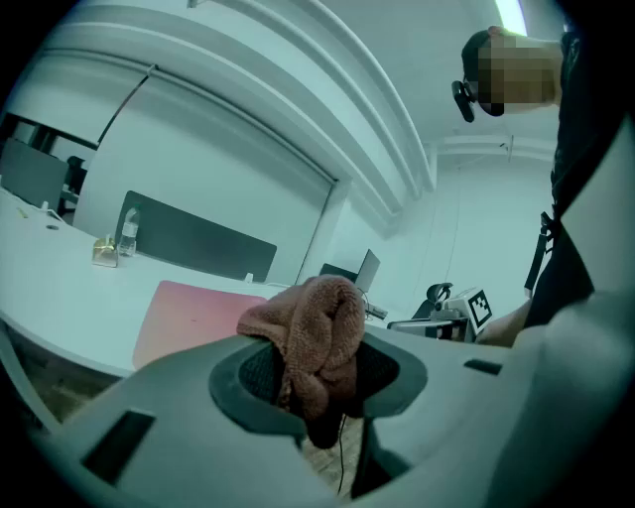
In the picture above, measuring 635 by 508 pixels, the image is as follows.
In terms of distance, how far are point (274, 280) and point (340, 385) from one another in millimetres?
1181

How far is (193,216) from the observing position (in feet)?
1.81

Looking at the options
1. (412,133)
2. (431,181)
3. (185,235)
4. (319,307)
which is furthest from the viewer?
(431,181)

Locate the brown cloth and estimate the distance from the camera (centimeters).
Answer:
(309, 337), 7.7 centimeters

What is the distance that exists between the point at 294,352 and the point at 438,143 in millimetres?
2495

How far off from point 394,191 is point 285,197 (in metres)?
1.29

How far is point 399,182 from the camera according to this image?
5.418ft

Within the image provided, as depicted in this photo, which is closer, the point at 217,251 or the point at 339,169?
the point at 217,251

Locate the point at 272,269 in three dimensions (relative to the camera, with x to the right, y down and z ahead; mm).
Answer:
(-359, 127, 1159)

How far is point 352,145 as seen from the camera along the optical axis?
1.10 meters

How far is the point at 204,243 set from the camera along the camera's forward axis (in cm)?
61.0

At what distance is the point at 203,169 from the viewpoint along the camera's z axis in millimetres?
713

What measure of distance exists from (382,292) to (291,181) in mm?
1612

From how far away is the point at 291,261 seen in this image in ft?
4.14

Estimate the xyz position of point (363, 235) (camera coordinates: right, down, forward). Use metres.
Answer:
(0.497, -0.193, 1.571)

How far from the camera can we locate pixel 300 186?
1.17 meters

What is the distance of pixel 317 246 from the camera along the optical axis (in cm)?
129.8
